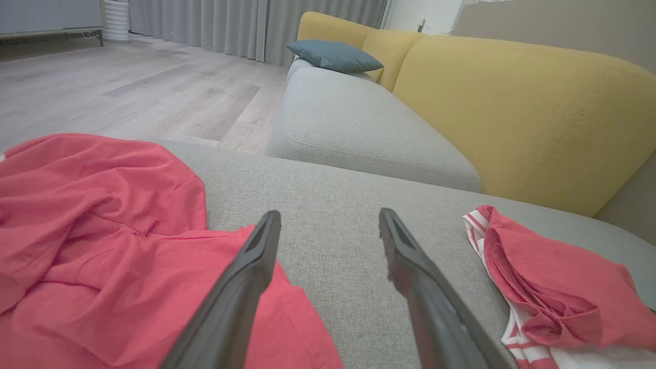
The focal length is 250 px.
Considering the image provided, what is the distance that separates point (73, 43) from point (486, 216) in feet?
10.546

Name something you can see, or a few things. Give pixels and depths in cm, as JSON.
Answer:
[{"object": "crumpled garment", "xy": [102, 230], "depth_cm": 17.2}, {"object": "blue pillow", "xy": [333, 56], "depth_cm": 148.2}, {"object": "yellow backrest", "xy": [513, 103], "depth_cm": 64.6}]

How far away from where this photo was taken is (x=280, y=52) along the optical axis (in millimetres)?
3240

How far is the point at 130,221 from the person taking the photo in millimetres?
184

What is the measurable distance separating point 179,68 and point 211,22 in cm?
138.4

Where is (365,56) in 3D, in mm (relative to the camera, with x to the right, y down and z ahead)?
(242, -893, 1593)

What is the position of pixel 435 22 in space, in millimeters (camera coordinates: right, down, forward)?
(771, -1247, 1756)

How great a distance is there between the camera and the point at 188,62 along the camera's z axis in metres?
2.318

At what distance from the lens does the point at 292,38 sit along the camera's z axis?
10.335ft

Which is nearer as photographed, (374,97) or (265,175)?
(265,175)

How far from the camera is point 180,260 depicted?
0.179 meters

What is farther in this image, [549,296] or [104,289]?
[549,296]

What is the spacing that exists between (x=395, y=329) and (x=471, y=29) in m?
1.747

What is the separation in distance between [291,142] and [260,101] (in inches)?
56.94

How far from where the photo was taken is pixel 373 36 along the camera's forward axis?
2136mm

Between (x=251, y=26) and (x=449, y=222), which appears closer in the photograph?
(x=449, y=222)

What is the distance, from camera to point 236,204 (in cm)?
26.4

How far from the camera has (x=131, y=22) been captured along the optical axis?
290.0 centimetres
